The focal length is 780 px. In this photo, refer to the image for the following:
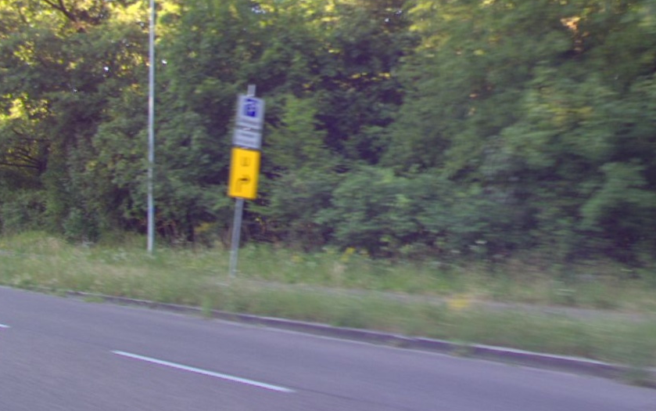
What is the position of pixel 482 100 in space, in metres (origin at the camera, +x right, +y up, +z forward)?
(4.18, 2.75, 20.94)

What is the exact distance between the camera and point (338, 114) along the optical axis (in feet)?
83.7

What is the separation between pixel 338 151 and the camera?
2542cm

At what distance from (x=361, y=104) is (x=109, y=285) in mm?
11666

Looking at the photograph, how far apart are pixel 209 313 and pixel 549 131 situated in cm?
766

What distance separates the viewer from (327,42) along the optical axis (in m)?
26.5

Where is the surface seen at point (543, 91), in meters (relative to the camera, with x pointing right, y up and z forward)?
(4.59, 2.36, 16.51)

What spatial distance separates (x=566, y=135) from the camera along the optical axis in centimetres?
1527

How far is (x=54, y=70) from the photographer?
98.3 ft

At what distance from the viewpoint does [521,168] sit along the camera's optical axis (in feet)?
50.7

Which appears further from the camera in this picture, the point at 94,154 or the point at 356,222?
the point at 94,154

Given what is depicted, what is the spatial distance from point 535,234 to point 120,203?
19987 millimetres

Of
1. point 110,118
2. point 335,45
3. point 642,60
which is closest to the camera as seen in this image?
point 642,60

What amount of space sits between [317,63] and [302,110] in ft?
19.7

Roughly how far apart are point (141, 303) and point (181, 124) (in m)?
10.6

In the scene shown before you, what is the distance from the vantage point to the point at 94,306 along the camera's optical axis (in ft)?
48.9

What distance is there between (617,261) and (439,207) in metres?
4.40

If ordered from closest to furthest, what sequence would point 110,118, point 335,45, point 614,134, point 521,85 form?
point 614,134, point 521,85, point 335,45, point 110,118

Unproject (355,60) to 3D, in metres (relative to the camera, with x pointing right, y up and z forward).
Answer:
(0.95, 4.81, 26.60)

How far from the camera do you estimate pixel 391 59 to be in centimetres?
2607

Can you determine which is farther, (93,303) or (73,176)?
(73,176)

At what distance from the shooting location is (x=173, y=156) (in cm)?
2534

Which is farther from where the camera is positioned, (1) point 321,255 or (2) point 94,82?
(2) point 94,82
